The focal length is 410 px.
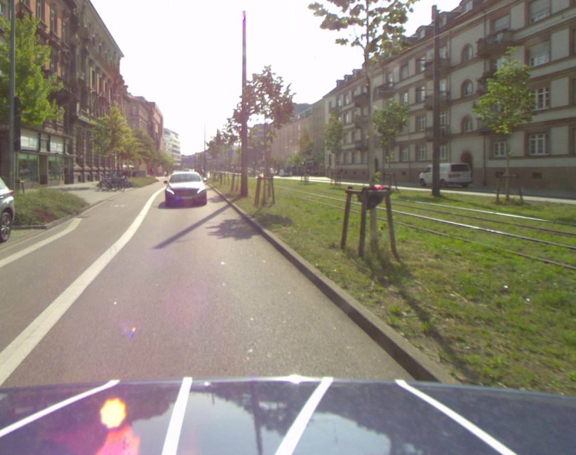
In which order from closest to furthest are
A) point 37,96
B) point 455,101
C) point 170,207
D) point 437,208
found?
point 37,96
point 170,207
point 437,208
point 455,101

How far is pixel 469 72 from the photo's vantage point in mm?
39934

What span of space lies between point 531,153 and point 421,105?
15.6m

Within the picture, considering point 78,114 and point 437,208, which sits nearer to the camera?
point 437,208

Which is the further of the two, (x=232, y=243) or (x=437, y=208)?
(x=437, y=208)

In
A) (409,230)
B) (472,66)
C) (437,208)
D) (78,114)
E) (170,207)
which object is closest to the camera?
(409,230)

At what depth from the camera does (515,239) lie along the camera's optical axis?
11451mm

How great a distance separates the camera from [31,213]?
1089 centimetres

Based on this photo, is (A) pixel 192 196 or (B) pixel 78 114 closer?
(A) pixel 192 196

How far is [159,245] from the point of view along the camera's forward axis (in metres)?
8.93

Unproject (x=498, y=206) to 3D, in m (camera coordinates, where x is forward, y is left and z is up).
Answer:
(19.13, -7.92, 1.00)

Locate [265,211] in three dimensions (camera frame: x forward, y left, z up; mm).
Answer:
(15095, 994, 592)

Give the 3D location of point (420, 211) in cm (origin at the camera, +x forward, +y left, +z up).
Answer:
(1746, -467, 72)

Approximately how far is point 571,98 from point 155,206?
27.9 meters

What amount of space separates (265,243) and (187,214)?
6596 millimetres

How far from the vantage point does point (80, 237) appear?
992 centimetres

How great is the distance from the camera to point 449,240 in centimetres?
1100

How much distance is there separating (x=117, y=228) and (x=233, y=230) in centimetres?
345

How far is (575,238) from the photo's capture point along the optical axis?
11863 millimetres

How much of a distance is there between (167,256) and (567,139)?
31.6 meters

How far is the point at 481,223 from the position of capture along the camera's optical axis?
46.8 ft

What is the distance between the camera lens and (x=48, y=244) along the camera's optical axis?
28.9 feet

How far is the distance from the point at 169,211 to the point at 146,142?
131 ft
